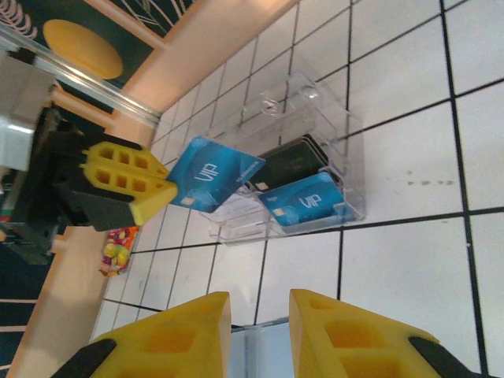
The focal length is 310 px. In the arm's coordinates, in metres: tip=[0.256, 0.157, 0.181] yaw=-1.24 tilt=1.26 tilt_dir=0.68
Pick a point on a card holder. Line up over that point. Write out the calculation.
Card holder: at (256, 350)
Where the gripper would land: (465, 362)
Offset right in the picture ≈ -0.172 m
Offset up in the picture ≈ 0.028 m
Picture right, in the arm's axes = (cos(yaw), sin(yaw)) = (cos(-1.24), sin(-1.24)) = (0.325, -0.946)
Picture up, in the arm's axes = (-sin(yaw), cos(yaw)) = (0.946, 0.325)
Move = offset right * picture right + offset up * picture up = -0.172 * (0.325, -0.946) + 0.028 * (0.946, 0.325) = (-0.029, 0.172) m
Target = tip + move = (0.256, 0.157) + (-0.029, 0.172) = (0.227, 0.329) m
Distance to move = sqrt((-0.029)^2 + 0.172^2) = 0.174 m
Lined up before moving (within 0.02 m)? 0.174 >= 0.02, so no
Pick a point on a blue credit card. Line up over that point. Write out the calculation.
Blue credit card: at (213, 175)
Where the gripper would land: (465, 362)
Offset right in the picture ≈ -0.076 m
Offset up in the picture ≈ 0.116 m
Picture right, in the arm's axes = (cos(yaw), sin(yaw)) = (cos(-1.24), sin(-1.24)) = (0.325, -0.946)
Picture up, in the arm's axes = (-sin(yaw), cos(yaw)) = (0.946, 0.325)
Move = offset right * picture right + offset up * picture up = -0.076 * (0.325, -0.946) + 0.116 * (0.946, 0.325) = (0.085, 0.110) m
Target = tip + move = (0.256, 0.157) + (0.085, 0.110) = (0.341, 0.267) m
Distance to move = sqrt(0.085^2 + 0.110^2) = 0.139 m
Lined up before moving (within 0.02 m)? 0.139 >= 0.02, so no
